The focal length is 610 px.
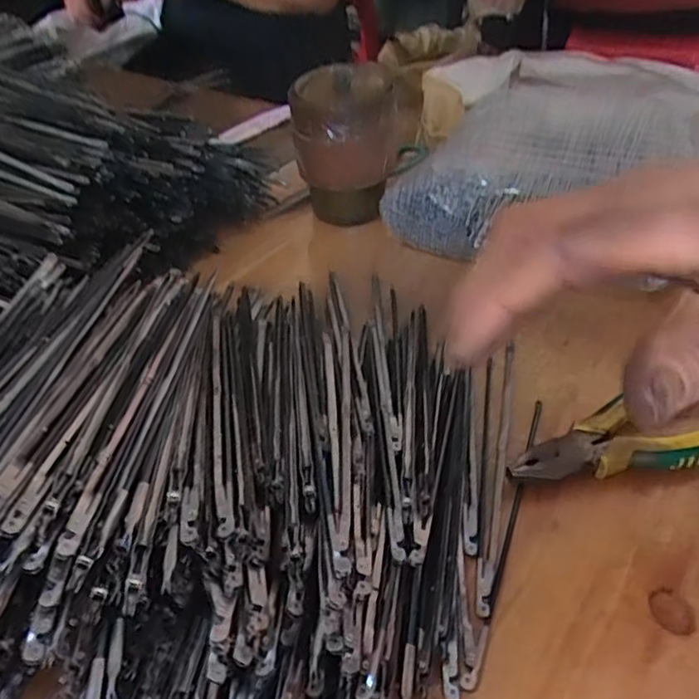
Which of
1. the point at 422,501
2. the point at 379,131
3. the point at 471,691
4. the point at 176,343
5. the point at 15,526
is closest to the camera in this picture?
the point at 15,526

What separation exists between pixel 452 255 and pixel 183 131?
23.6cm

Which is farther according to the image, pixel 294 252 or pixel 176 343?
pixel 294 252

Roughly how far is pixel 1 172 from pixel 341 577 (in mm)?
389

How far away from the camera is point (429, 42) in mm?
2083

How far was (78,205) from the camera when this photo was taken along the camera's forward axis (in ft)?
1.375

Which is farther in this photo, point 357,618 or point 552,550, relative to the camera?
point 552,550

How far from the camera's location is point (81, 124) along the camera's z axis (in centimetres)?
42.7

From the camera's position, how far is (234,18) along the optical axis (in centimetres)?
99.2

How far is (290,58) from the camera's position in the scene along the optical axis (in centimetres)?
101.9

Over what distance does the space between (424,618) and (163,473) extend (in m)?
0.127

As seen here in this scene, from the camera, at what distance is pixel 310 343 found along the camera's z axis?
378mm

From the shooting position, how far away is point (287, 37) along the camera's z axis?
3.276 ft

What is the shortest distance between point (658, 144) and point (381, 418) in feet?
1.053

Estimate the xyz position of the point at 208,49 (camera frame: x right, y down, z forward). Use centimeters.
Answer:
(-24.7, -52.6, 107.1)

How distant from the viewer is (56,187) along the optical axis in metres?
0.413

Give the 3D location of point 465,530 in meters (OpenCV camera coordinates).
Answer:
(0.057, 0.089, 0.300)

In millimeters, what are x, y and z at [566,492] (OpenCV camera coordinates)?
(113, 74, 317)

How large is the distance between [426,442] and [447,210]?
0.199 meters

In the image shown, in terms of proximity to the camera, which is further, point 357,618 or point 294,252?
point 294,252

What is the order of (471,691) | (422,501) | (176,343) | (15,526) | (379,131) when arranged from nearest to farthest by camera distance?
(15,526), (471,691), (422,501), (176,343), (379,131)

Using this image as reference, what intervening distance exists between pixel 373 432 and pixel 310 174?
269mm

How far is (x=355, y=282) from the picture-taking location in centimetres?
46.9
